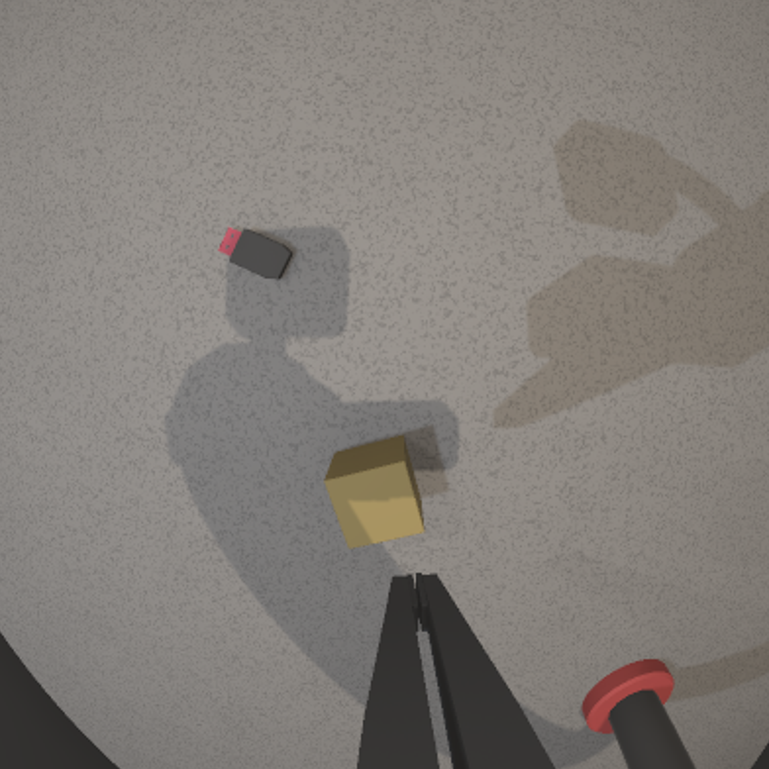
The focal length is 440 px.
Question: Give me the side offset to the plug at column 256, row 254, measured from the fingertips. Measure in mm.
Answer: 73 millimetres to the left or so.

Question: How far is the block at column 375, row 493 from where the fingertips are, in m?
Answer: About 0.083 metres.

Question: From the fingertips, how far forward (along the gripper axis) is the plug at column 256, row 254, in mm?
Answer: 98 millimetres more.

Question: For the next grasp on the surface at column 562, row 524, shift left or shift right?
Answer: Confirmed: right.

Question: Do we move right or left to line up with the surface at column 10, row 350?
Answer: Looks like left.

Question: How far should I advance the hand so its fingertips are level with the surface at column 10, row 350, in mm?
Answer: Close to 122 millimetres.

